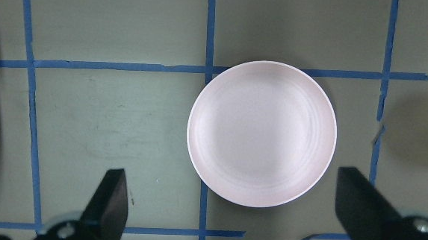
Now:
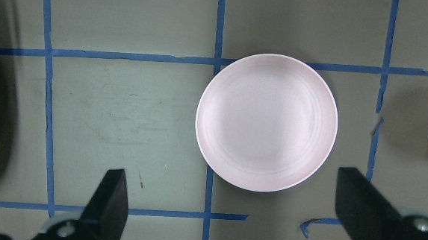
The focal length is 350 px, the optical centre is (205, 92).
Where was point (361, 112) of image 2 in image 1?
[361, 120]
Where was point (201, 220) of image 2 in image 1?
[196, 237]
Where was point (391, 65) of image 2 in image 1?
[391, 70]
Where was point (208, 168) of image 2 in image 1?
[202, 183]
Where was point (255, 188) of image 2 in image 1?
[251, 204]
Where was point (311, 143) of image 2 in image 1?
[310, 154]
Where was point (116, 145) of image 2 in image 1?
[105, 160]
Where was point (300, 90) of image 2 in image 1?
[297, 98]
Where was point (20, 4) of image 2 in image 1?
[0, 14]
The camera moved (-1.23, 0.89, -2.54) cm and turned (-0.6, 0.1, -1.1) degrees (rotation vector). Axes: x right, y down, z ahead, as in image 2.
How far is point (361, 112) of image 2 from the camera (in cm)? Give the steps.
Match in image 1: (361, 120)
Lens distortion: small
With the camera's turn undone = (361, 120) rotated by (0.6, -0.1, 1.1) degrees = (360, 119)
Shift in y = 119 - 112 = 7 px, too small to triangulate
Depth by eye ≈ 51.2 cm
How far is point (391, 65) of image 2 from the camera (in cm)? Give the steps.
Match in image 1: (391, 70)
Lens distortion: small
With the camera's turn undone = (391, 70) rotated by (0.6, -0.1, 1.1) degrees = (391, 70)
Shift in y = 70 - 65 = 5 px, too small to triangulate
Depth by eye ≈ 50.0 cm
